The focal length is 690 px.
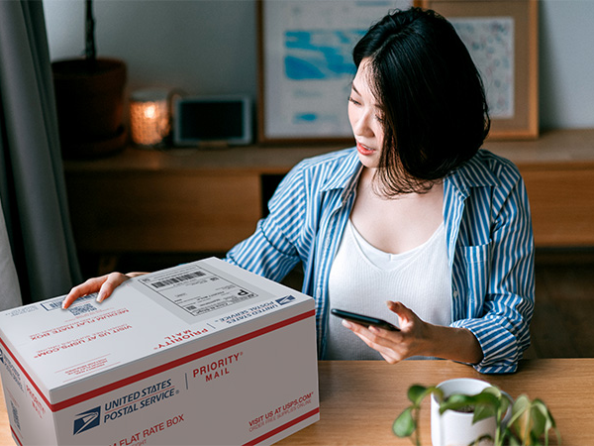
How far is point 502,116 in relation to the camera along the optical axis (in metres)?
2.77

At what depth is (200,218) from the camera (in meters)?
2.57

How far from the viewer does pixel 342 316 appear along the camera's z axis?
0.91 metres

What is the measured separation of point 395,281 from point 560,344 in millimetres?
1441

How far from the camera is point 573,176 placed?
2.52 metres

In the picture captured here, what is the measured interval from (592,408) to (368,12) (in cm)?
199

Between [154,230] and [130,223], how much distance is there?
0.31ft

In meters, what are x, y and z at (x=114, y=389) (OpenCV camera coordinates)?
(-0.21, 0.19, 0.78)

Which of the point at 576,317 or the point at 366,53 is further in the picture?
the point at 576,317

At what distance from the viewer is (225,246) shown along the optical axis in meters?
2.60

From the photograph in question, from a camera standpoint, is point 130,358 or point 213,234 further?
point 213,234

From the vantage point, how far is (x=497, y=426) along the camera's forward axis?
77 cm

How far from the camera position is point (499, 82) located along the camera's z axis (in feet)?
9.05

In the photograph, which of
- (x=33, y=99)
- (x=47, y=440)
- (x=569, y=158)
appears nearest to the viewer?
(x=47, y=440)

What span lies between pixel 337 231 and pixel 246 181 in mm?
1207

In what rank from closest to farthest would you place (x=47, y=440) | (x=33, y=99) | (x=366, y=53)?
(x=47, y=440) < (x=366, y=53) < (x=33, y=99)

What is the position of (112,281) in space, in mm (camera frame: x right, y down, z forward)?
(-271, 87, 1012)

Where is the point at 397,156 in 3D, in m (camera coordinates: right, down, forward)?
(0.18, -0.12, 1.21)

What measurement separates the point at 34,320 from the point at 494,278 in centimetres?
81

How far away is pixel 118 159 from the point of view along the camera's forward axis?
261cm

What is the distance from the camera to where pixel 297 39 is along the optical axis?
2.71 metres

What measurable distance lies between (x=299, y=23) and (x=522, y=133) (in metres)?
1.00

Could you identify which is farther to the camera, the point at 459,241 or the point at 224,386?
the point at 459,241
